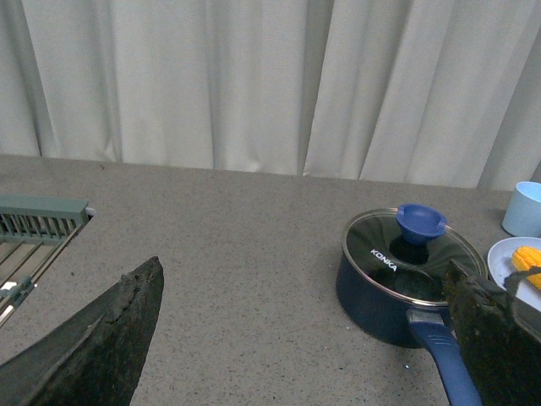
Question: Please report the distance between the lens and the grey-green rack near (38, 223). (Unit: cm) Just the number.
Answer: 61.3

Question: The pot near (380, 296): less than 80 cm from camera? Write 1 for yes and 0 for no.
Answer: 1

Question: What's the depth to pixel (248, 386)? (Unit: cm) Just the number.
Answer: 35.0

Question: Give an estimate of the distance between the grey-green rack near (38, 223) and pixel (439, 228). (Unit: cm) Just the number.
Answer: 65.9

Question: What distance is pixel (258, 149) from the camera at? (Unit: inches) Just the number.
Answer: 28.3

